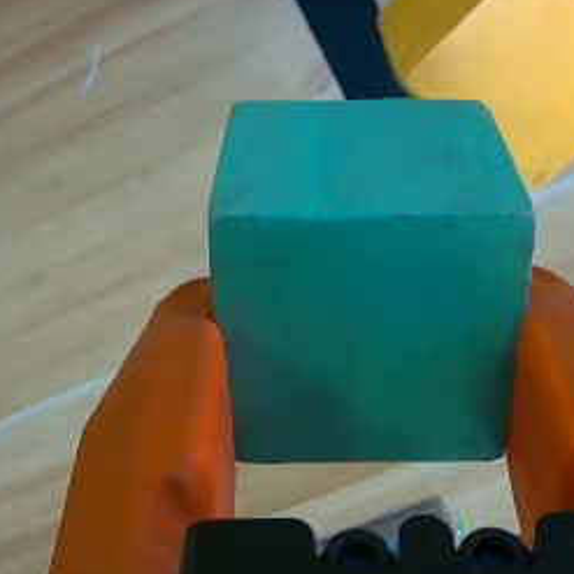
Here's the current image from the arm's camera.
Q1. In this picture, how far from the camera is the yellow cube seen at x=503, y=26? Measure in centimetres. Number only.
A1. 17.2

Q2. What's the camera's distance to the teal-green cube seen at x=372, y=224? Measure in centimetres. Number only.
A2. 11.3

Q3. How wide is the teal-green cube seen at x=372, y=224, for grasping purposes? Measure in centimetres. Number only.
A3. 4.0

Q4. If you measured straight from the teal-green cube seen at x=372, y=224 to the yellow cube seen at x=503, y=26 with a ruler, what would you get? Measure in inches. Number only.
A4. 3.0

